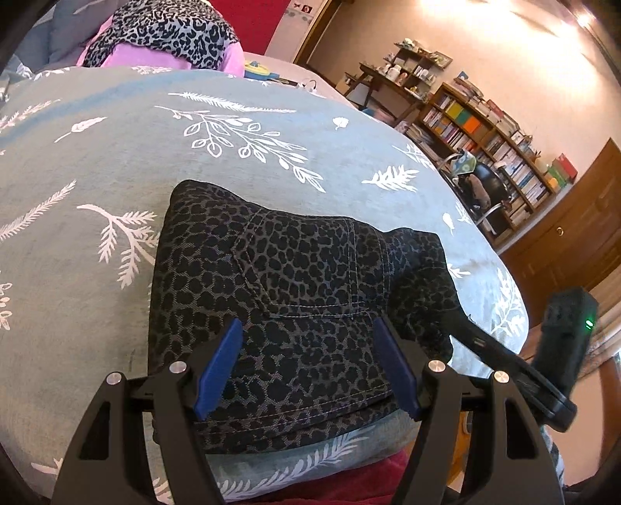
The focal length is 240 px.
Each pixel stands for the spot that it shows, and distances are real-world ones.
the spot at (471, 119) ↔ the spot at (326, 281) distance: 102.6 inches
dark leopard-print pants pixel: (290, 272)
